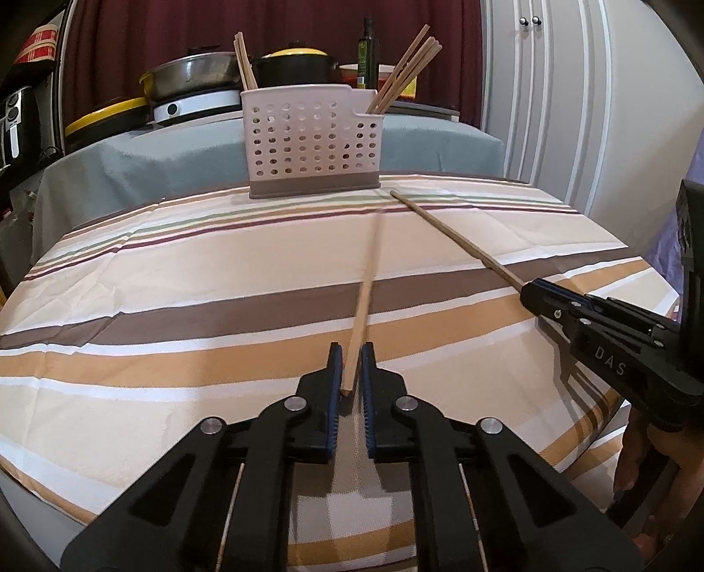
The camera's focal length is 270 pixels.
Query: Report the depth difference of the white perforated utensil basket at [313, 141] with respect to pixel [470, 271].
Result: 10.6 centimeters.
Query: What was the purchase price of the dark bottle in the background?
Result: The price of the bottle cannot be determined from the photo.
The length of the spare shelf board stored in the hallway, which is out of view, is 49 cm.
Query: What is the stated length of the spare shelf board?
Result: 49 cm
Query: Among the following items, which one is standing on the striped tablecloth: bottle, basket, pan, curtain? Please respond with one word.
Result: Basket
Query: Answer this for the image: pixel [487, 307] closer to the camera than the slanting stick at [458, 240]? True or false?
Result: True.
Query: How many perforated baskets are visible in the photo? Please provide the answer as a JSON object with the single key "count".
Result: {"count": 1}
